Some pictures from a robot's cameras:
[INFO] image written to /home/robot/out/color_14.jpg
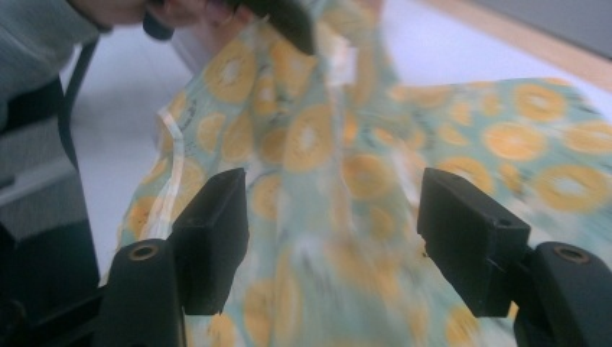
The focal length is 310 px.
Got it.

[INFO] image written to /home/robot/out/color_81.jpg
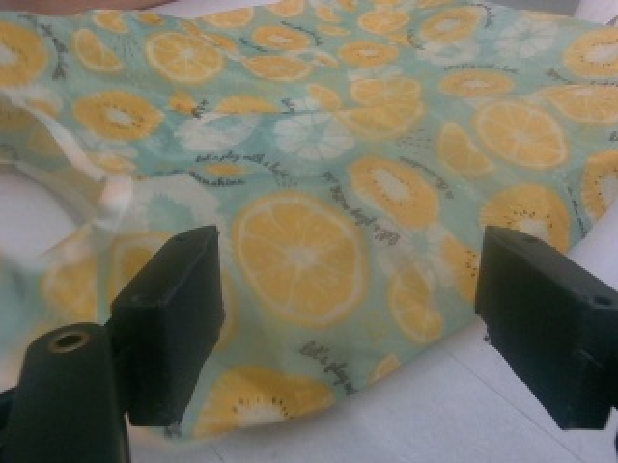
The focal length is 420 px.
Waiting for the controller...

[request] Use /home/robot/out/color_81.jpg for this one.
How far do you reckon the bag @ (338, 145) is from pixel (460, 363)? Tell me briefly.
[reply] About 0.116 meters, straight-line.
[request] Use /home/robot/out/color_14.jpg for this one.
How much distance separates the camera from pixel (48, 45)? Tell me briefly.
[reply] Roughly 0.255 meters from the viewpoint.
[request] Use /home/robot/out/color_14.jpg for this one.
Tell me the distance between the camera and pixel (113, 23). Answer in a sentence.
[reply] The camera is 0.251 meters from pixel (113, 23).
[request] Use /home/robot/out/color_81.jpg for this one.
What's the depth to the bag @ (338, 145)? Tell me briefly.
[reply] 0.212 meters.
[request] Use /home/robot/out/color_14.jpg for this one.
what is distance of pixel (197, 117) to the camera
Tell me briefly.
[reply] Approximately 0.266 meters.
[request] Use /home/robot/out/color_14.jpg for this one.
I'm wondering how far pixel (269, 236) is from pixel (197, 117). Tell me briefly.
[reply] 0.118 meters or so.
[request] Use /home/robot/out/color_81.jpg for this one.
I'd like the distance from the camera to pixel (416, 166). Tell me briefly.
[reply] Depth: 0.202 meters.
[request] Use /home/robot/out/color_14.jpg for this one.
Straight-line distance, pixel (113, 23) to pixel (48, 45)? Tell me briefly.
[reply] Approximately 0.058 meters.
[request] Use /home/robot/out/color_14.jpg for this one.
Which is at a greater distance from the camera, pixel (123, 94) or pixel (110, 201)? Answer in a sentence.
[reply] I'd go with pixel (123, 94).
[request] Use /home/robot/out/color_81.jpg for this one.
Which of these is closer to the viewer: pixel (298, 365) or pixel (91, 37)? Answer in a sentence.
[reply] I'd say pixel (298, 365).
